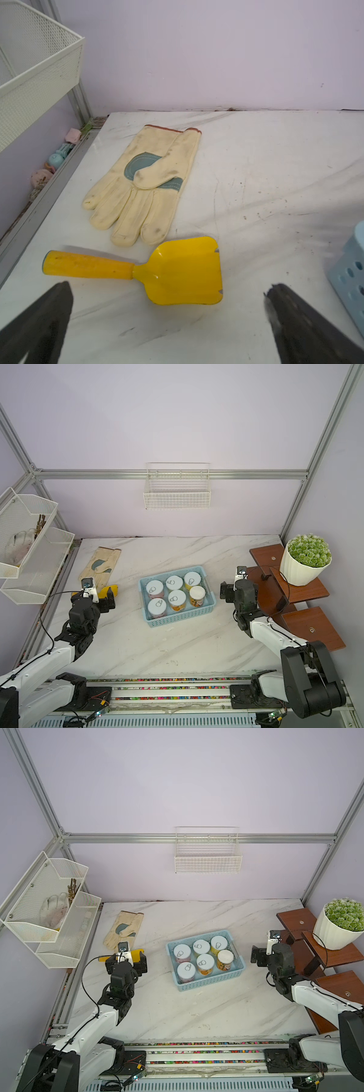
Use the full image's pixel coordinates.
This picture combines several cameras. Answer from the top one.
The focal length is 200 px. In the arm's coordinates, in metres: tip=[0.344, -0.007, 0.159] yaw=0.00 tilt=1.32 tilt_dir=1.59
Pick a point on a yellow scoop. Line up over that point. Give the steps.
Yellow scoop: at (179, 271)
Going straight down, the gripper lands at: (184, 360)
Offset right in the picture ~ -0.003 m
Offset up in the picture ~ 0.073 m
Picture right, in the arm's axes = (cos(yaw), sin(yaw)) = (cos(0.00), sin(0.00)) = (1.000, 0.000)
Picture up, in the arm's axes = (-sin(yaw), cos(yaw)) = (0.000, 1.000)
Move = offset right * picture right + offset up * picture up = -0.003 * (1.000, 0.000) + 0.073 * (0.000, 1.000) = (-0.003, 0.073) m
Goal = tip + move = (0.344, -0.007) + (-0.003, 0.073) = (0.341, 0.066) m
Length of the move = sqrt((-0.003)**2 + 0.073**2) = 0.073 m
Already lined up (within 0.02 m)? 0.073 >= 0.02, so no
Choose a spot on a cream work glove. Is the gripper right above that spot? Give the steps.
Cream work glove: at (147, 186)
Going straight down, the gripper lands at: (184, 360)
Offset right in the picture ~ -0.048 m
Offset up in the picture ~ 0.192 m
Picture right, in the arm's axes = (cos(yaw), sin(yaw)) = (cos(0.00), sin(0.00)) = (1.000, 0.000)
Picture up, in the arm's axes = (-sin(yaw), cos(yaw)) = (0.000, 1.000)
Move = offset right * picture right + offset up * picture up = -0.048 * (1.000, 0.000) + 0.192 * (0.000, 1.000) = (-0.048, 0.192) m
Goal = tip + move = (0.344, -0.007) + (-0.048, 0.192) = (0.296, 0.185) m
Length of the move = sqrt((-0.048)**2 + 0.192**2) = 0.198 m
Lined up (within 0.02 m)? 0.198 >= 0.02, so no
